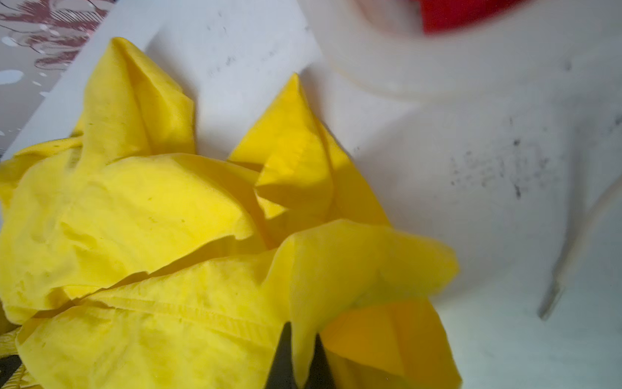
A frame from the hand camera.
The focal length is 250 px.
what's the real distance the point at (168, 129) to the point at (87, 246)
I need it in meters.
Just about 0.123 m.
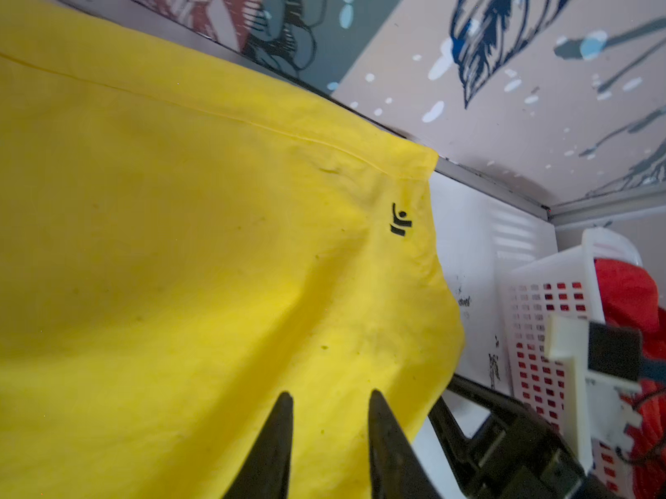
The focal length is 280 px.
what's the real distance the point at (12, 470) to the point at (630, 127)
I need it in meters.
Just about 0.583 m.
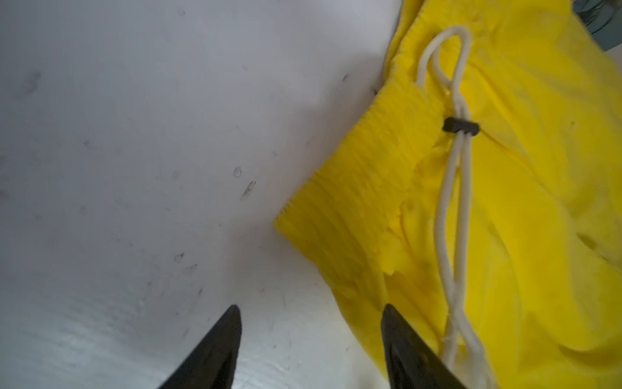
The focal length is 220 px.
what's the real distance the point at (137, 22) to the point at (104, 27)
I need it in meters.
Just about 0.014 m.
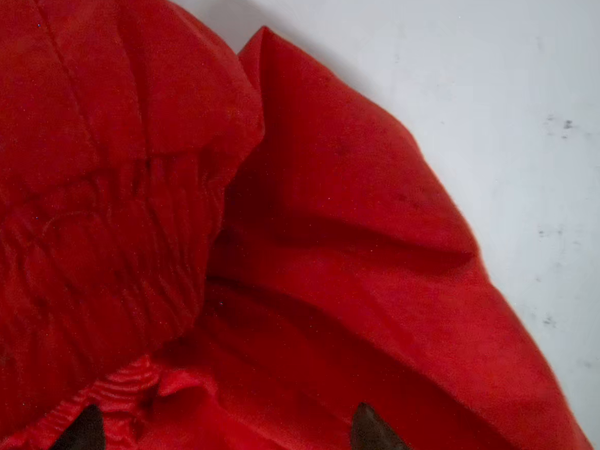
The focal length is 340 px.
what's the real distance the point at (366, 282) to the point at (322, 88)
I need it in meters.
Just about 0.072 m.
